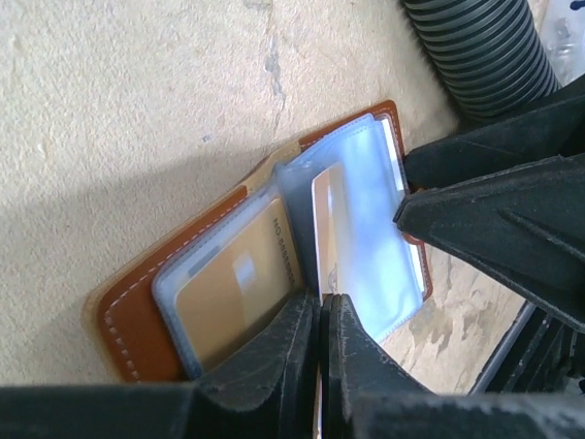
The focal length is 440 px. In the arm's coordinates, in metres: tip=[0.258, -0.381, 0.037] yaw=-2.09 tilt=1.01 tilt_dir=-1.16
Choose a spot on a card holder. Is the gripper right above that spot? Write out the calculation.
Card holder: pixel (123, 319)
Where the gripper would land: (276, 287)
Gap right in the picture ≈ -0.057 m
Gap up in the picture ≈ 0.001 m
Picture right, in the arm's axes = (cos(yaw), sin(yaw)) = (cos(-2.09), sin(-2.09)) = (-0.496, -0.868)
Picture up, in the arm's axes = (-sin(yaw), cos(yaw)) = (0.868, -0.496)
Move = gap right * picture right + gap up * picture up = -0.057 * (-0.496, -0.868) + 0.001 * (0.868, -0.496) = (0.029, 0.049) m
Target = tip + move = (0.258, -0.381) + (0.029, 0.049) = (0.287, -0.332) m
Distance to move = sqrt(0.029^2 + 0.049^2) = 0.057 m
Lined up (within 0.02 m)? 0.057 >= 0.02, so no
